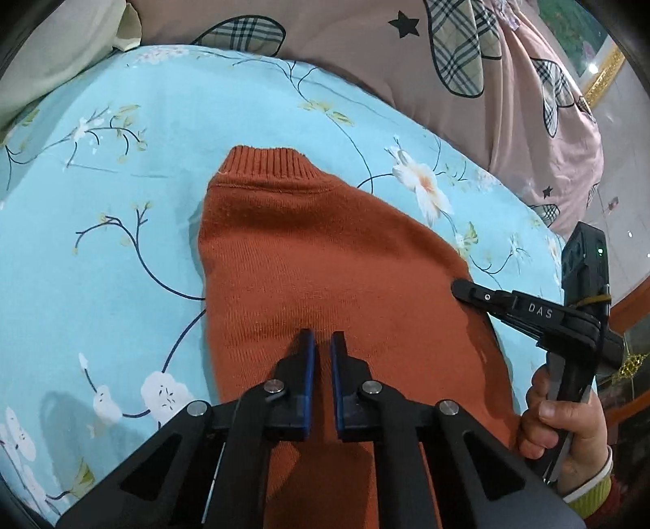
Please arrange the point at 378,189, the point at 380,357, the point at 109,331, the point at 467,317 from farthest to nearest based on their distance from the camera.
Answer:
the point at 378,189 → the point at 467,317 → the point at 380,357 → the point at 109,331

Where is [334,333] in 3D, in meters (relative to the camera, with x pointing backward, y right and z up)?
(-0.119, 0.007, -0.029)

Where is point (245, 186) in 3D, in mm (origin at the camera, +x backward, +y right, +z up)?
(-120, -38, 45)

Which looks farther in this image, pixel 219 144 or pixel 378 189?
pixel 378 189

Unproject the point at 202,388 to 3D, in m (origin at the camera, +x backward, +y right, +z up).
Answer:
(-0.101, -0.056, -0.055)

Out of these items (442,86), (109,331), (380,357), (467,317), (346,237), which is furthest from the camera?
(442,86)

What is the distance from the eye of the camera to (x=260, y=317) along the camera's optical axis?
0.116m

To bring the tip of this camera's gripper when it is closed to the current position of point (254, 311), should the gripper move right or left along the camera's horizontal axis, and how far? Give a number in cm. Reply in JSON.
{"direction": "left", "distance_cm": 3.1}

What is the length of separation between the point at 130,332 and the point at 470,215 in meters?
0.400

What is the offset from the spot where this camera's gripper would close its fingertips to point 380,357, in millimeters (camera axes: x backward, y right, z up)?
(-1, 34, -12)

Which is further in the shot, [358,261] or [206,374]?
[358,261]

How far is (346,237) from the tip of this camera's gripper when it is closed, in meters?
0.064

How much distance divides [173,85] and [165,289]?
0.717ft

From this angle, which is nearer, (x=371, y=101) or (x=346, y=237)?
(x=346, y=237)

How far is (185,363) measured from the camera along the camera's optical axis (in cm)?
10.3

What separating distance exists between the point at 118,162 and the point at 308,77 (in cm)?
25.7

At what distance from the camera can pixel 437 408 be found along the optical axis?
0.224 ft

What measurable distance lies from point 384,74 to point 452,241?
263 millimetres

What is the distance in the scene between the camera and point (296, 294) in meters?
0.126

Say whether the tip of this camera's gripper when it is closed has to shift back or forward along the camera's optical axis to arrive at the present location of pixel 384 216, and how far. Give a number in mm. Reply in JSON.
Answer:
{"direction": "forward", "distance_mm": 37}

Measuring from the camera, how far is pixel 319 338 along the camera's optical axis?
123 millimetres

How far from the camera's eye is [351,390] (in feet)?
0.268

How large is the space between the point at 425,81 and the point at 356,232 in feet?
1.058

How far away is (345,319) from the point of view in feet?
0.434

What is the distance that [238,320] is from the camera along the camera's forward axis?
0.113 meters

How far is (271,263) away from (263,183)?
43mm

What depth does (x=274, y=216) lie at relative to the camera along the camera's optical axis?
130 mm
